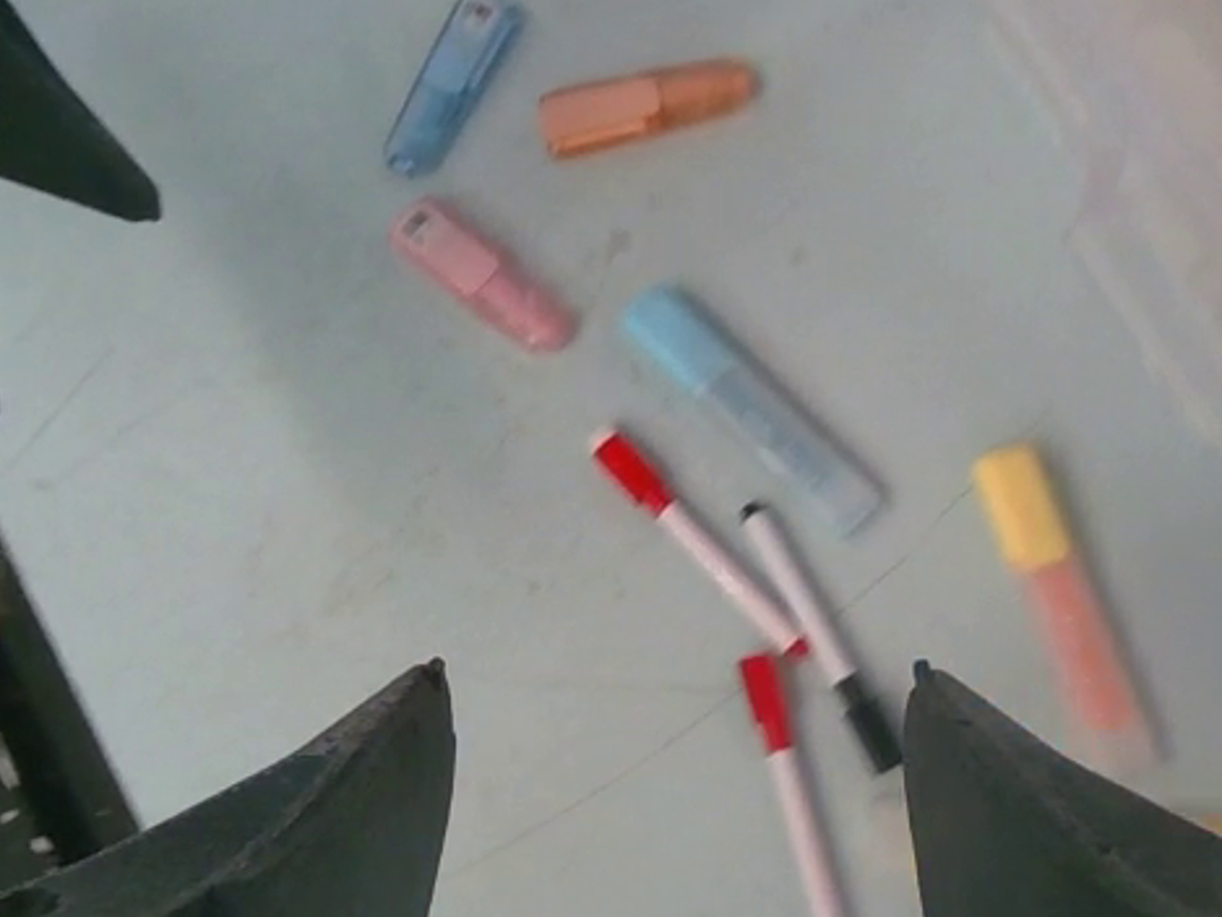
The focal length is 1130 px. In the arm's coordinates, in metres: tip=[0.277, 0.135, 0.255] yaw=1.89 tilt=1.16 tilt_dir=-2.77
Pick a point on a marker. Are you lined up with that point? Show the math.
Marker: pixel (621, 459)
Going straight down, the gripper lands at: (756, 798)
Offset right in the picture ≈ -0.046 m
Offset up in the picture ≈ 0.119 m
Picture right, in the arm's axes = (cos(yaw), sin(yaw)) = (cos(1.89), sin(1.89)) = (-0.314, 0.949)
Picture up, in the arm's axes = (-sin(yaw), cos(yaw)) = (-0.949, -0.314)
Move = offset right × picture right + offset up × picture up = -0.046 × (-0.314, 0.949) + 0.119 × (-0.949, -0.314) = (-0.098, -0.081) m
New position = tip + move = (0.277, 0.135) + (-0.098, -0.081) = (0.179, 0.054) m
Distance to move = √((-0.098)² + (-0.081)²) = 0.127 m
Lined up (within 0.02 m)? 0.127 ≥ 0.02, so no
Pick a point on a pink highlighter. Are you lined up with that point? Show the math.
Pink highlighter: pixel (446, 248)
Going straight down, the gripper lands at: (756, 798)
Offset right in the picture ≈ -0.116 m
Offset up in the picture ≈ 0.208 m
Picture right, in the arm's axes = (cos(yaw), sin(yaw)) = (cos(1.89), sin(1.89)) = (-0.314, 0.949)
Picture up, in the arm's axes = (-sin(yaw), cos(yaw)) = (-0.949, -0.314)
Move = offset right × picture right + offset up × picture up = -0.116 × (-0.314, 0.949) + 0.208 × (-0.949, -0.314) = (-0.161, -0.175) m
New position = tip + move = (0.277, 0.135) + (-0.161, -0.175) = (0.116, -0.040) m
Distance to move = √((-0.161)² + (-0.175)²) = 0.238 m
Lined up (within 0.02 m)? 0.238 ≥ 0.02, so no
